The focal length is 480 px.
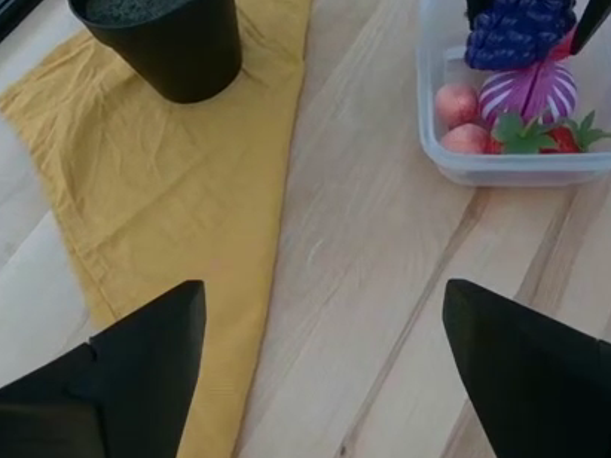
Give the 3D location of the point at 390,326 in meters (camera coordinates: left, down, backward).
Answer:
(-0.049, 0.057, -0.286)

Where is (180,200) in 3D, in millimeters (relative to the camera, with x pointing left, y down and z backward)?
(91, -21, -348)

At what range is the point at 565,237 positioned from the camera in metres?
0.291

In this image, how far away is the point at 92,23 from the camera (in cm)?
30.5

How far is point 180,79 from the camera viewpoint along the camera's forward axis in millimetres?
359

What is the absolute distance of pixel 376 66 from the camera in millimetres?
375

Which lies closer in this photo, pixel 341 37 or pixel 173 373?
pixel 173 373

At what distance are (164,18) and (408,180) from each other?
190 mm

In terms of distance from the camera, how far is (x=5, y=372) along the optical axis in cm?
31.3

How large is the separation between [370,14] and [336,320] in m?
0.260

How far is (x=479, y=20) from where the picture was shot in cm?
28.7

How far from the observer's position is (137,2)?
333 mm

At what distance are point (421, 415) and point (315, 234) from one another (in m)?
0.126

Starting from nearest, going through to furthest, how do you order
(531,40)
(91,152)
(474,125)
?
(531,40), (474,125), (91,152)

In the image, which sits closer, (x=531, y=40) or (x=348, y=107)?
(x=531, y=40)

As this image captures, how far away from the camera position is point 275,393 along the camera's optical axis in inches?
10.99

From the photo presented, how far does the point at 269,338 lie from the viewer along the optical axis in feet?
0.965

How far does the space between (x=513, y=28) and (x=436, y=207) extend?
0.113m

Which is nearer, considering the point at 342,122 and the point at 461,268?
the point at 461,268

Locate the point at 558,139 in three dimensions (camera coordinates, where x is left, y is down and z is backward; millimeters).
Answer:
(-146, -52, -282)

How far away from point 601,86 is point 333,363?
23.8cm

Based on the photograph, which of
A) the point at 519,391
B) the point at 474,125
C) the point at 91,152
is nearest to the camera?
the point at 519,391

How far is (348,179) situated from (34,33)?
0.374 metres
